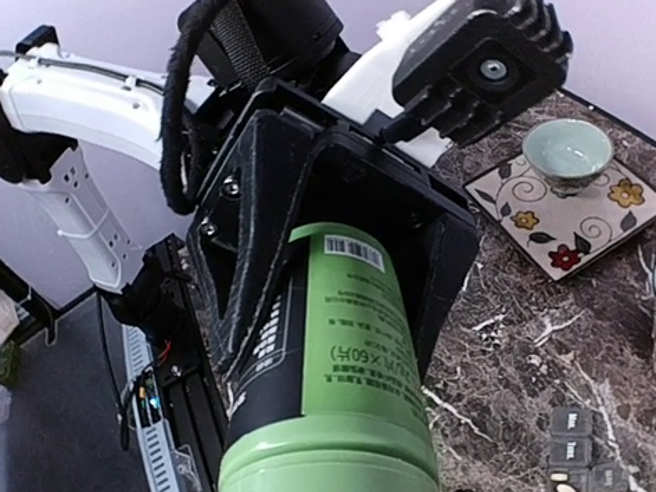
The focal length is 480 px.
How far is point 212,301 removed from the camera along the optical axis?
14.7 centimetres

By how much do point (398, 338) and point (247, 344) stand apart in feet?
0.125

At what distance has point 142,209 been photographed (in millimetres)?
776

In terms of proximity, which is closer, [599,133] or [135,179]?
[599,133]

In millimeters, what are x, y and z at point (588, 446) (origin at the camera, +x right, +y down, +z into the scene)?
(236, 178, 357)

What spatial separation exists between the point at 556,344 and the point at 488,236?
17.6cm

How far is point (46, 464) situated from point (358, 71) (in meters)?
0.707

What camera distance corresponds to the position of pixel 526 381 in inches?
17.44

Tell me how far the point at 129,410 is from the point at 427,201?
57.4 cm

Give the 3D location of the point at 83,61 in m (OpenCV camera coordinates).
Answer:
(-0.185, -0.143, 0.313)

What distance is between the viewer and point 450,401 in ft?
1.509

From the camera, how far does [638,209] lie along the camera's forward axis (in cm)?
50.8

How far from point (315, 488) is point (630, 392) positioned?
1.475 feet

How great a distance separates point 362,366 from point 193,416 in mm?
520

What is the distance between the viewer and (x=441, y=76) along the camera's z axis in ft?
0.432

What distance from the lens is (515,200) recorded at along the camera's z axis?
592 millimetres

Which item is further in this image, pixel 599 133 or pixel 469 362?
pixel 599 133

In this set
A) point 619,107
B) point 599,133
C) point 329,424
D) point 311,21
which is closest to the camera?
point 329,424

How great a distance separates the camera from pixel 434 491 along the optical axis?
83 mm

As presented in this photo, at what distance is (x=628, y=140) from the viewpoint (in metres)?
0.603

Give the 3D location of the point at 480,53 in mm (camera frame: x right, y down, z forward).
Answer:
(42, -54, 121)

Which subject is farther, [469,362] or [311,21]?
[469,362]

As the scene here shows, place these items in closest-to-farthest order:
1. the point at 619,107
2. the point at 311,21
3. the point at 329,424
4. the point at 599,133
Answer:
the point at 329,424, the point at 311,21, the point at 599,133, the point at 619,107
